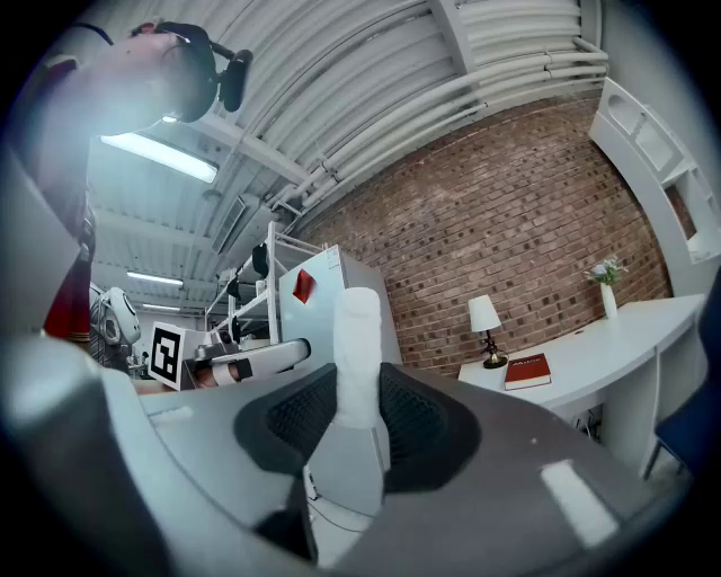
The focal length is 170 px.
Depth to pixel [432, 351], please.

The depth is 41.2 inches.

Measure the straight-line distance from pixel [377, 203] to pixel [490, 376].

About 59.4 inches.

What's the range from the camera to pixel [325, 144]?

Maybe 57.0 inches.

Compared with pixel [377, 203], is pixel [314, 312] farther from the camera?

no

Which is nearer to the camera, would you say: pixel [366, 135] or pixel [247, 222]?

Pixel [366, 135], it seems.

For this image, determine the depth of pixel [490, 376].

The camera is 23.7 inches from pixel [490, 376].

